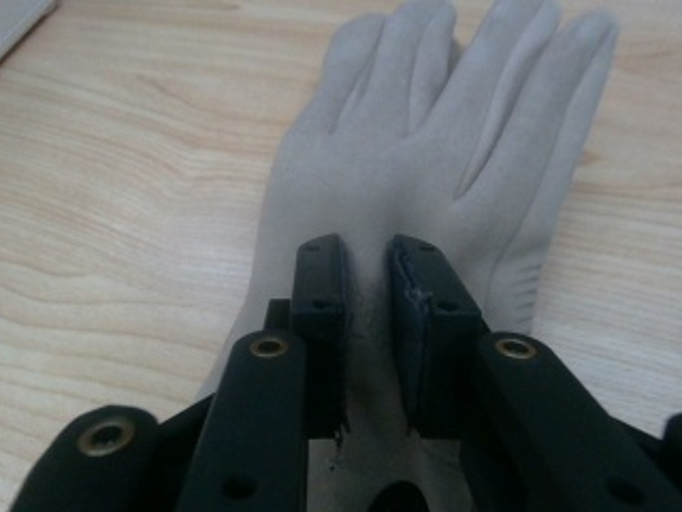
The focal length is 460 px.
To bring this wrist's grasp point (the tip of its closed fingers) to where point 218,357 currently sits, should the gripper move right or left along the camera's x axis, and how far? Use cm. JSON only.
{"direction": "left", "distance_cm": 4.0}

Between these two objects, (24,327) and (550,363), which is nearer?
(550,363)

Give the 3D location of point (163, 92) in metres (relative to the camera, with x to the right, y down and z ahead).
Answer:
(-0.078, -0.071, 0.198)

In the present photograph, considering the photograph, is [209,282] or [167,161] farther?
[167,161]

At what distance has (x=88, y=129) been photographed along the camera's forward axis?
189mm

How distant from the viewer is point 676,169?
166mm

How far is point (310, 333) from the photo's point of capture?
7.5 cm

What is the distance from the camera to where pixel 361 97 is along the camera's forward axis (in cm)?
15.8

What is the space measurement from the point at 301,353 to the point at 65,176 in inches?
6.17

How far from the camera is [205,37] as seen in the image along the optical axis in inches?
8.52

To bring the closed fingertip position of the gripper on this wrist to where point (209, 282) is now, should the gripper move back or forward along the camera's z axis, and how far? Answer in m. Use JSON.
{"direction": "forward", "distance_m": 0.039}

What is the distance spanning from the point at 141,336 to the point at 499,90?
0.133 metres

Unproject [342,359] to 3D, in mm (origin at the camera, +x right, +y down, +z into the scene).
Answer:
(0, 17, 77)

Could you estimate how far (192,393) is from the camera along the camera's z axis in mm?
133

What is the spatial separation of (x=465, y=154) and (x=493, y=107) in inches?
0.76

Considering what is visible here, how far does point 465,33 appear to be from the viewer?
208 mm

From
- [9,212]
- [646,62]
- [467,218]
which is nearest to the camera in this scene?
[467,218]

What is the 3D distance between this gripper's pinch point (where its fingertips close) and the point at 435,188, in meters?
0.036

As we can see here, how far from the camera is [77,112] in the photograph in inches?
7.64

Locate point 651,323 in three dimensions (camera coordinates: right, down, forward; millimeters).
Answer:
(90, 20, 139)

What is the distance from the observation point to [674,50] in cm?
19.6

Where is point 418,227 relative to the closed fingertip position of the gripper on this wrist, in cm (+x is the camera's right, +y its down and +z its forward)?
(1.7, -1.4, 1.1)

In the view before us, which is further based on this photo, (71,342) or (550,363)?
(71,342)

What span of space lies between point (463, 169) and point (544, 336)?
0.052m

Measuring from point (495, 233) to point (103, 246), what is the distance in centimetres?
13.0

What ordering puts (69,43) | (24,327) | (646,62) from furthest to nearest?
1. (69,43)
2. (646,62)
3. (24,327)

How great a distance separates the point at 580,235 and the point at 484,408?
10.8 cm
